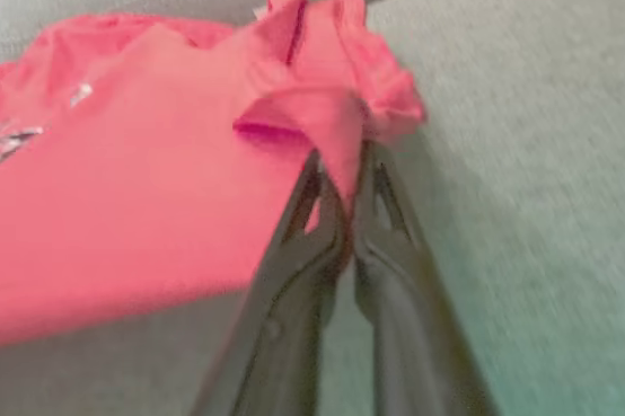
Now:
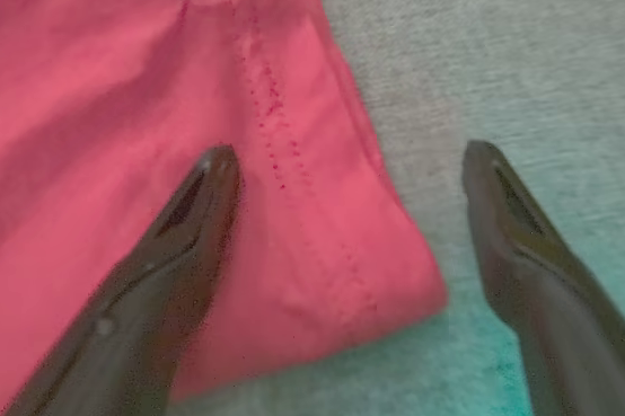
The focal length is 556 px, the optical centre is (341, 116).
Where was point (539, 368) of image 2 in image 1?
on the gripper
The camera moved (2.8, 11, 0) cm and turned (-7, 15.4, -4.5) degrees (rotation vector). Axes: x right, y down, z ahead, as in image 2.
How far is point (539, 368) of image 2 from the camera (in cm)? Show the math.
Match in image 1: it moves with the camera, so can't triangulate
Estimated depth ≈ 7.2 cm
